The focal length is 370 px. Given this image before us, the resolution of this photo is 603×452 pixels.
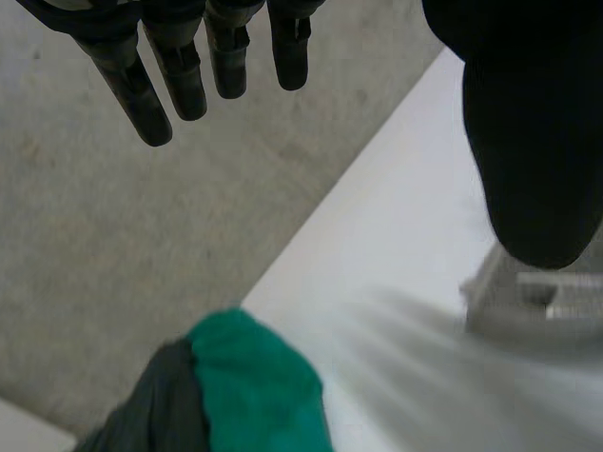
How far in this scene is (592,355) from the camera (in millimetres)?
187

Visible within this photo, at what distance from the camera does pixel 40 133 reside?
1.847 ft

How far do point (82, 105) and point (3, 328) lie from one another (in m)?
0.364

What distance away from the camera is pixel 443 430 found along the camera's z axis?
0.217 metres

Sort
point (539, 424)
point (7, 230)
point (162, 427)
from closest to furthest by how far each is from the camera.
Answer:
point (539, 424)
point (162, 427)
point (7, 230)

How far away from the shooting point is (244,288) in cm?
68.1

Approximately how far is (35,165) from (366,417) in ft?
1.924

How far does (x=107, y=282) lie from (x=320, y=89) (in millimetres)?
505

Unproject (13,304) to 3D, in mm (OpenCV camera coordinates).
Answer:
(-441, 120, 566)

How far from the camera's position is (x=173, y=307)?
643 millimetres

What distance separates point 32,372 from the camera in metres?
0.580

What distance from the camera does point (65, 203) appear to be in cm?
58.0

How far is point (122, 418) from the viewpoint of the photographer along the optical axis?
336 mm

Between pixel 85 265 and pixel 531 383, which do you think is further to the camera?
pixel 85 265

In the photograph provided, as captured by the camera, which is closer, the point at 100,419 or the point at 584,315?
the point at 584,315

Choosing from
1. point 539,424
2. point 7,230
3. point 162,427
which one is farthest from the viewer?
point 7,230

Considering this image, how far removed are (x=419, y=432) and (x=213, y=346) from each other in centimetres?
21.1

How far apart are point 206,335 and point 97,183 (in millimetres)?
358

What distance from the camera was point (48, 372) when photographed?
587 millimetres

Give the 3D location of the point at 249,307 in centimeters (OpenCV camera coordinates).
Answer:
(-8.6, 13.6, 62.1)

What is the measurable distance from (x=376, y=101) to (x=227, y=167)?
326 millimetres

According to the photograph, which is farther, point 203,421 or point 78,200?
point 78,200

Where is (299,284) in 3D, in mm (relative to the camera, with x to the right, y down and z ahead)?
(-3, 82, 525)
